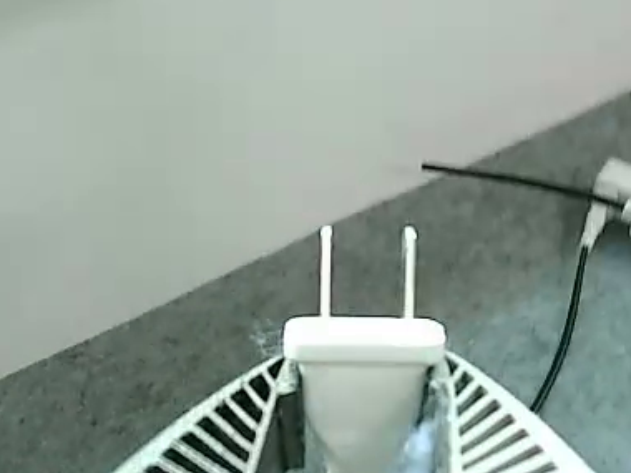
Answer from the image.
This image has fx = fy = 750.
**Is the white two-prong plug at (359, 405) more than 0.092m from where the picture was taken? Return a boolean.**
True

**The white two-prong plug at (359, 405) to the point at (447, 424), how far in metres?**
Around 0.026m.

**How far is it from the point at (502, 304) over to the point at (145, 375) in metres?**
Around 0.222m.

**Can you tell how far the point at (545, 467) is from the camera in metres?**
Around 0.097m.

**What is the distance between the camera and the point at (502, 304) in metres?**
Around 0.445m.

**Compute the depth of the point at (145, 375) in camera coordinates. Give it in metres.**
Around 0.463m.

**what depth is the point at (198, 282) at
Give it in metres.**
Around 0.496m.

**What's the z-distance of the point at (168, 85) from the camera in metres?**
Around 0.388m.

